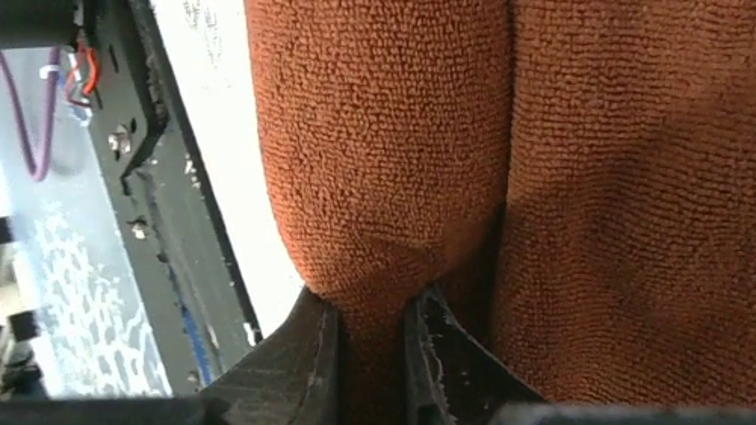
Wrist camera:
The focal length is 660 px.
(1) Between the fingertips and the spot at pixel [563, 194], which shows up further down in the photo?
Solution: the fingertips
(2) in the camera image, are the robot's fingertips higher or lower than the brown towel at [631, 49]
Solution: lower
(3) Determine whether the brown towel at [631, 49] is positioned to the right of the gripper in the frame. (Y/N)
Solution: Y
